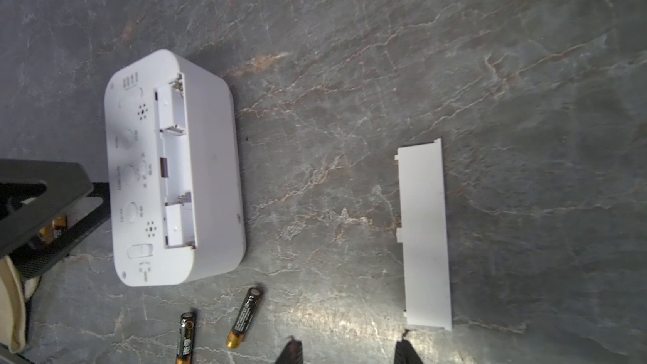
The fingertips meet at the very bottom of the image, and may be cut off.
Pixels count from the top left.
<question>Is the gripper more to the left than the black-and-gold battery at [186, 344] is? Return a boolean.</question>
<answer>False</answer>
<question>Is the black-and-gold battery at [186, 344] still farther away than 4 cm along the line the tool tip is pointing? Return a boolean.</question>
<answer>True</answer>
